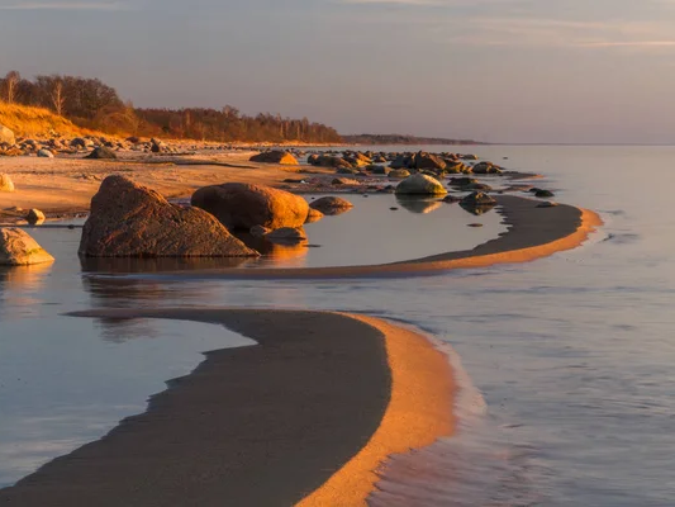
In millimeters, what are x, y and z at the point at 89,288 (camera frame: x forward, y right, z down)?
(14566, -3403, 477)

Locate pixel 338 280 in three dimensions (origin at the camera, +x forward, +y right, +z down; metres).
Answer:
(15.95, 0.02, 0.41)

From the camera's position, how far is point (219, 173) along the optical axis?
4748 centimetres

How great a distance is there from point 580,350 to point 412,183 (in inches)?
1269

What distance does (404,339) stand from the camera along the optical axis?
10.7 m

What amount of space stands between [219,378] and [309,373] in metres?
0.73

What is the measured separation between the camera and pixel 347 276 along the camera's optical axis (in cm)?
1639

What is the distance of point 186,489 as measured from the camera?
18.5 ft

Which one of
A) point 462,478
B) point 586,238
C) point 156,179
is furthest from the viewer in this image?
point 156,179

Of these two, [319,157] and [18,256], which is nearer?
[18,256]

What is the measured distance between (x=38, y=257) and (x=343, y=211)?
16253 mm

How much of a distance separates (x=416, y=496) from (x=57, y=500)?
190cm

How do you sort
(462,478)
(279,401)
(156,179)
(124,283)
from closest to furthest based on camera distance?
(462,478) < (279,401) < (124,283) < (156,179)

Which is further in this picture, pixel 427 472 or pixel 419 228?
pixel 419 228

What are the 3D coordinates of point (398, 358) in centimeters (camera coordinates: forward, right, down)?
(946, 54, 93)

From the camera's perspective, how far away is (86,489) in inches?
225

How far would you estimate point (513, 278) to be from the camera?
16.4 m

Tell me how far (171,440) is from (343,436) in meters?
1.09

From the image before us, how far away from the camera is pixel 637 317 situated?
1275 cm

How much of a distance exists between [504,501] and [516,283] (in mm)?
10226

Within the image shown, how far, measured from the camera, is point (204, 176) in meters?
43.9

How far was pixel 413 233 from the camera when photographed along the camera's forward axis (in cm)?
2524

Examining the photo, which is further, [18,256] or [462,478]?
[18,256]
